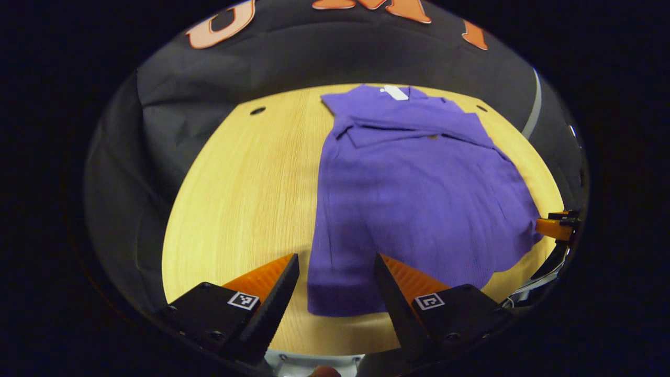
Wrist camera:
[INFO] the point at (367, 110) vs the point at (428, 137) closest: the point at (428, 137)
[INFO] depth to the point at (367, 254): 17.9 cm
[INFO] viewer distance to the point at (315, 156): 28.7 cm
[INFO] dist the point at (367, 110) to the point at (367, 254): 35.8 cm
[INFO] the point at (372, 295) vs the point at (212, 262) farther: the point at (212, 262)
